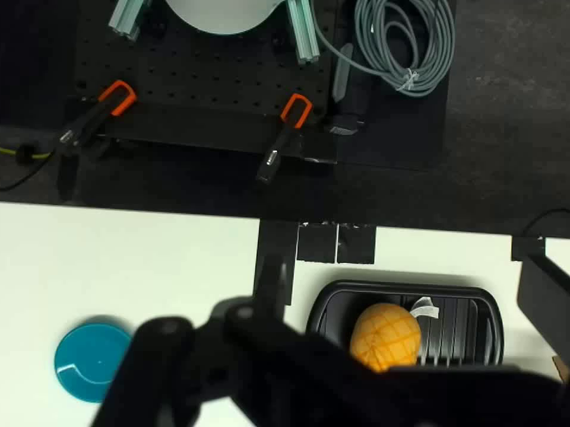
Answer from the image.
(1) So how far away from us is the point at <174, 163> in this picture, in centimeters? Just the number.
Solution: 134.4
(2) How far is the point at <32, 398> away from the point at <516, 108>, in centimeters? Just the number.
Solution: 144.3
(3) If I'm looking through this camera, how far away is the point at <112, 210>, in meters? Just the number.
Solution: 0.553
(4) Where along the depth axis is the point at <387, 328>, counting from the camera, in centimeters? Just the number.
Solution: 48.5
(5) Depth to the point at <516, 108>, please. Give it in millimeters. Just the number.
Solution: 1361
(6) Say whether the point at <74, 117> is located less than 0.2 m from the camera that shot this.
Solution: No
